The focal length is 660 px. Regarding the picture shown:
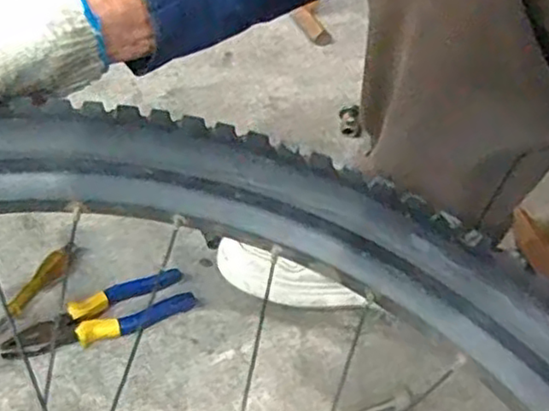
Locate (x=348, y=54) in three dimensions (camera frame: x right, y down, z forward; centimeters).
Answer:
(11.5, -23.6, 105.6)

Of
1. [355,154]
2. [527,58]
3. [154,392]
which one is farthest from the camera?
[355,154]

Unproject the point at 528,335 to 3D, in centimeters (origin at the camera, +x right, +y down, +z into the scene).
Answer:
(13.2, 6.8, 36.9)

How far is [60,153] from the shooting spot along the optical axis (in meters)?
0.370

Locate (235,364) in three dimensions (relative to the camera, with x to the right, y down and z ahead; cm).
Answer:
(-3.8, 15.3, 64.2)

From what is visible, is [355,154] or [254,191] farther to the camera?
[355,154]

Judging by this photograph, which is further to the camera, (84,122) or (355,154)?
(355,154)

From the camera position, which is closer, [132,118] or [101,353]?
[132,118]

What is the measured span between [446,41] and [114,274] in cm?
47.0

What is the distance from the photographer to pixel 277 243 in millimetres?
389

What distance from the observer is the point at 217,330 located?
2.190 feet

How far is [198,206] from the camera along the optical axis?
385mm

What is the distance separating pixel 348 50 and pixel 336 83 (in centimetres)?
10.0

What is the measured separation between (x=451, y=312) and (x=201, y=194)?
5.97 inches

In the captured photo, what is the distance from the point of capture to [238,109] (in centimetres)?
93.2

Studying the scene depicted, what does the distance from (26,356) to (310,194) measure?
14.29 inches

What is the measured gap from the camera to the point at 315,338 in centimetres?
66.7

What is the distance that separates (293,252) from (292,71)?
66.1cm

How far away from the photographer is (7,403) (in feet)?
1.905

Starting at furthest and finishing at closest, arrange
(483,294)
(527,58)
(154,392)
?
(154,392) > (483,294) > (527,58)

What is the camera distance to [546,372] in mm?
360

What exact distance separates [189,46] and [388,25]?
0.508 ft

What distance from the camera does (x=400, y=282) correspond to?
383 mm
